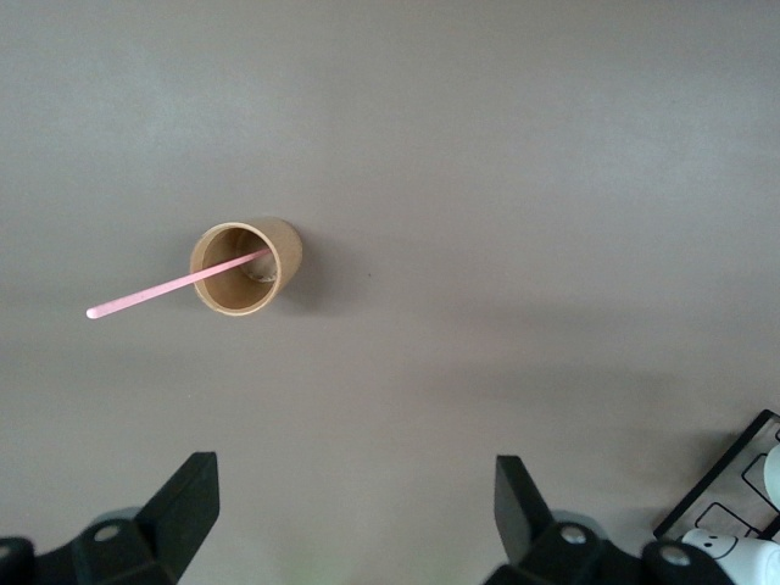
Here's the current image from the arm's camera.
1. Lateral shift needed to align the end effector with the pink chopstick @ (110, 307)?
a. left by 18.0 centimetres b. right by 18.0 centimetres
a.
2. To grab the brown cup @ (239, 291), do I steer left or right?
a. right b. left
b.
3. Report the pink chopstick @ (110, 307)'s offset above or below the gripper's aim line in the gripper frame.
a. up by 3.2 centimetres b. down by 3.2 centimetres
a.
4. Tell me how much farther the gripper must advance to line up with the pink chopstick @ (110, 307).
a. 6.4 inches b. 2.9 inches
a.
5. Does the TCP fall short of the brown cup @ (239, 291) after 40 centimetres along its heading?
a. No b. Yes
a.
